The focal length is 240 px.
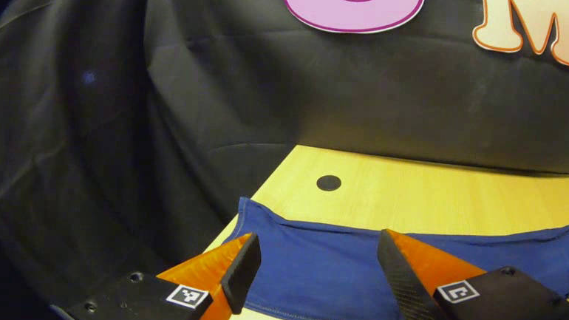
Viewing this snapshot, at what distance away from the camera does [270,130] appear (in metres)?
0.591

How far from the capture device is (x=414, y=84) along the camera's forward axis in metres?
0.356

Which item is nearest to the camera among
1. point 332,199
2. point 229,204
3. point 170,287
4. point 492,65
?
point 170,287

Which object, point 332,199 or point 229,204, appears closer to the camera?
point 332,199

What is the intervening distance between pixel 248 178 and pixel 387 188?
422 millimetres

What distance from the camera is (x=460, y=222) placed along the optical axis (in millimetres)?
328

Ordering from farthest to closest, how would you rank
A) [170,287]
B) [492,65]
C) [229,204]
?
[229,204]
[492,65]
[170,287]

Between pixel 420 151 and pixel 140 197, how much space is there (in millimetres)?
799

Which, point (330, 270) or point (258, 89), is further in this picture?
point (258, 89)

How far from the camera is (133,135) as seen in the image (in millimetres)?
590

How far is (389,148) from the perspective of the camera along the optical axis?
493mm

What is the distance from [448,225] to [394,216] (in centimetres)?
10.7

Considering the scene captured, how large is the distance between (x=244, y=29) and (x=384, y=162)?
18.03 inches

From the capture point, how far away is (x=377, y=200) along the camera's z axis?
16.74 inches

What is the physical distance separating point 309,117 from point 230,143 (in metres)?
0.260

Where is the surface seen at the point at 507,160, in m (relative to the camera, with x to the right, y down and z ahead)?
(0.485, 0.015, 0.348)

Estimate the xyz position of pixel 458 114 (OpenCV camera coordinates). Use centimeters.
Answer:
(32.6, -9.3, 35.0)

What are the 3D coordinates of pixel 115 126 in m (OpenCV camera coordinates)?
(-0.467, -0.087, 0.520)

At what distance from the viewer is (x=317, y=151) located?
58.4 centimetres

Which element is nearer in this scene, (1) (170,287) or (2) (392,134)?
(1) (170,287)

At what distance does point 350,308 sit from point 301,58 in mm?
489

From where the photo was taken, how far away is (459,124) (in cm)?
36.2

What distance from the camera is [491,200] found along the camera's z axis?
1.110 feet
